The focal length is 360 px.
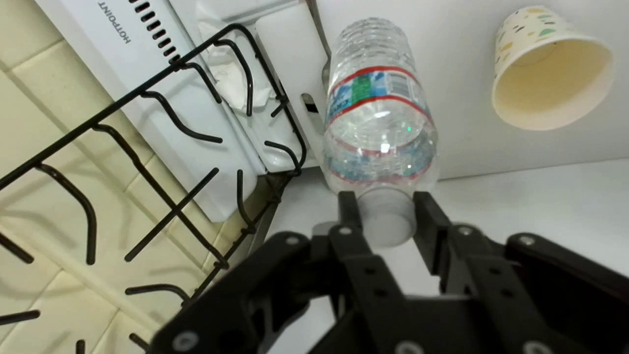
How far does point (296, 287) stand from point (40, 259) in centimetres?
35.7

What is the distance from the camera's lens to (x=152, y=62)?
43.7cm

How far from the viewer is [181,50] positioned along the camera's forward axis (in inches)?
18.40

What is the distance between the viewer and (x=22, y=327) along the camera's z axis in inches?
13.46

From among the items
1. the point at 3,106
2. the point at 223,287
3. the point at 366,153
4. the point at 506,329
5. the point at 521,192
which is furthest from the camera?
the point at 521,192

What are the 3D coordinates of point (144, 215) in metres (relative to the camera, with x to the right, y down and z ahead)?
(-0.224, 0.048, 0.467)

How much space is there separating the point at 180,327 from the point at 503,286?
8.0 centimetres

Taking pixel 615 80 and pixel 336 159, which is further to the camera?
pixel 615 80

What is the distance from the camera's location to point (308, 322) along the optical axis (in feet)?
1.450

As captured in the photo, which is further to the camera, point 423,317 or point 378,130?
point 378,130

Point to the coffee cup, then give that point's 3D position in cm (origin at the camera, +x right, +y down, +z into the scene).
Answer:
(551,81), at (21.8, -9.0, 33.7)

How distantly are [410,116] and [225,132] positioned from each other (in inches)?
15.98

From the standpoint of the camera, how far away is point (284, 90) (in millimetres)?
518

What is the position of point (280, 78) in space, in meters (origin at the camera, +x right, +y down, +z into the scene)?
(-0.048, -0.131, 0.474)

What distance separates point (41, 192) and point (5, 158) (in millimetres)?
42

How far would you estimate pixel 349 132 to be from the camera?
0.602 feet

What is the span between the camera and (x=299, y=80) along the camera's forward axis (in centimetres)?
47.1

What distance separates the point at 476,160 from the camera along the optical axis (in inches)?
19.52
